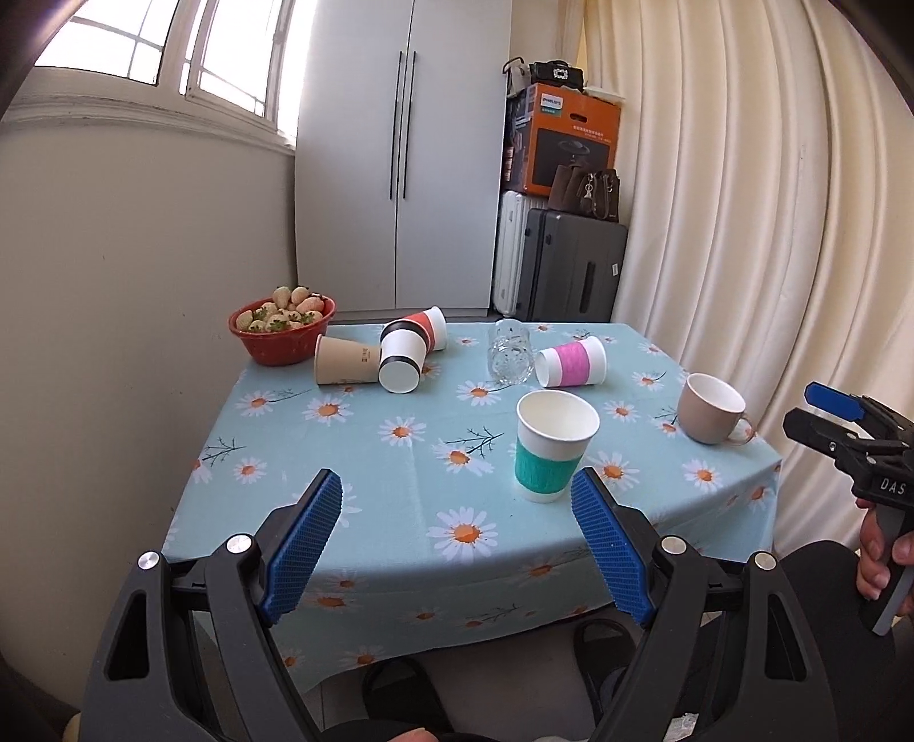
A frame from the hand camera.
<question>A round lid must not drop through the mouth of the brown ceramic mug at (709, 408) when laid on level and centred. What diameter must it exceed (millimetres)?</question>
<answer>93</answer>
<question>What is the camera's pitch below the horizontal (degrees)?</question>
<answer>29</answer>
